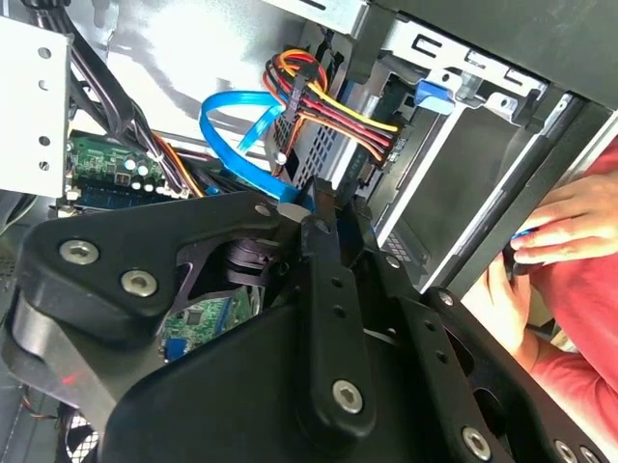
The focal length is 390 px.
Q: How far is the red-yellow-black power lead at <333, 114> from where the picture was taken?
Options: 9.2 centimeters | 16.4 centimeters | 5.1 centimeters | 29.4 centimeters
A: 16.4 centimeters
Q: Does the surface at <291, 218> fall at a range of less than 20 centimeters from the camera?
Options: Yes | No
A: Yes
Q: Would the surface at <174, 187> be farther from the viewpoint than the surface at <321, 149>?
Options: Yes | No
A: Yes
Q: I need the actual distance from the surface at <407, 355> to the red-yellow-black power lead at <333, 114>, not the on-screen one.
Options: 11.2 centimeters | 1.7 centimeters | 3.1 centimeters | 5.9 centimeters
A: 11.2 centimeters
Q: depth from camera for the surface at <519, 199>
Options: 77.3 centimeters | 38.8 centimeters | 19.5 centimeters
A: 19.5 centimeters
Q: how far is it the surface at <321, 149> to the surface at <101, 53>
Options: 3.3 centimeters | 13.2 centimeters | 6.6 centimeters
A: 13.2 centimeters
